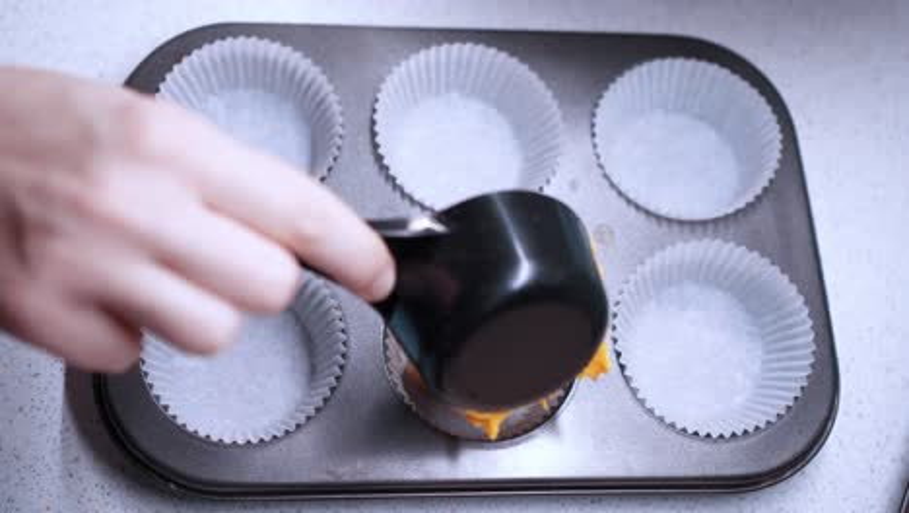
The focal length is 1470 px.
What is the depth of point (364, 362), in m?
0.514
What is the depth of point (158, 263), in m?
0.381
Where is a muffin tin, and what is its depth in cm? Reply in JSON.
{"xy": [620, 236], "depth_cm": 54.2}
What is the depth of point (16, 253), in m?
0.381
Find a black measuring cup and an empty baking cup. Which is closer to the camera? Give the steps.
Black measuring cup: at (496, 298), depth: about 43.1 cm
Empty baking cup: at (255, 374), depth: about 52.4 cm
Comparison: 43.1 < 52.4
Answer: black measuring cup
